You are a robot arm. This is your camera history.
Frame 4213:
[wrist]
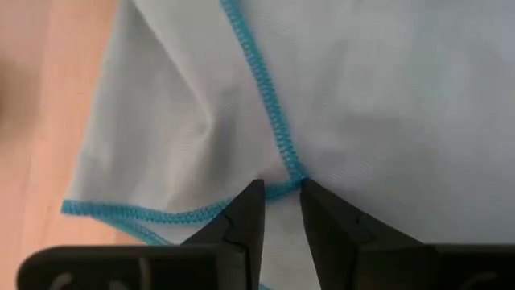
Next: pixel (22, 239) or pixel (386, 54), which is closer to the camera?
pixel (386, 54)
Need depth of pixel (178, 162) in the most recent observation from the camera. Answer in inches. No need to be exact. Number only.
4
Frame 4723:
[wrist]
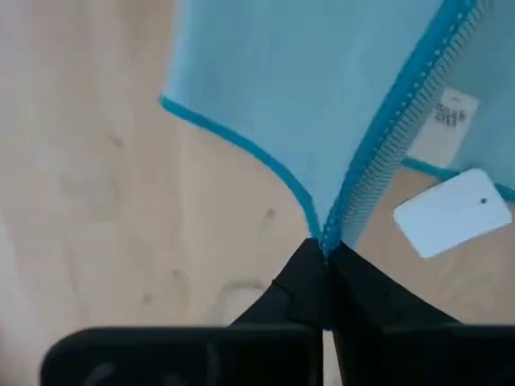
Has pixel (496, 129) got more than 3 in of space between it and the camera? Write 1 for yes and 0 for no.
1
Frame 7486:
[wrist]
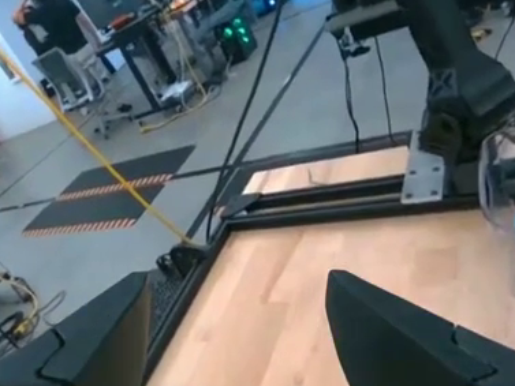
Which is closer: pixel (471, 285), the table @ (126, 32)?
pixel (471, 285)
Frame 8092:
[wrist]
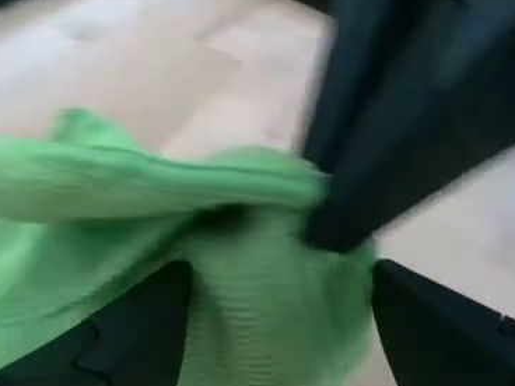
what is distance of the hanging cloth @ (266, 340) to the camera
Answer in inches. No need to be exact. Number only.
4
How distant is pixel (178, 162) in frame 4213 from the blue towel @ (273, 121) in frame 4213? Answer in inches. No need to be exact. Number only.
2
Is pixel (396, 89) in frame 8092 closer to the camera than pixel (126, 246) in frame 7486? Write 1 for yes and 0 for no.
1
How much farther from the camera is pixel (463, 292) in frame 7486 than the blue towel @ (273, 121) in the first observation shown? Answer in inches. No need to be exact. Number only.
15
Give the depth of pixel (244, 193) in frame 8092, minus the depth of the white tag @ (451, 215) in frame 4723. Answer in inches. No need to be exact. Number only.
-3
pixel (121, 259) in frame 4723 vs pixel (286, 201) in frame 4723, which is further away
pixel (121, 259) in frame 4723
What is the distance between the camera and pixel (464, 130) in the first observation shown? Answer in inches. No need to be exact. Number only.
4
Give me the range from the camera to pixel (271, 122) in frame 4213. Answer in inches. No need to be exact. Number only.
4
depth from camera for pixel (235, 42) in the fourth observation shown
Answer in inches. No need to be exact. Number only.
15
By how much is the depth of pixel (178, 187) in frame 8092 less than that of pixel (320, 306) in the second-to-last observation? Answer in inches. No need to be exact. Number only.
18
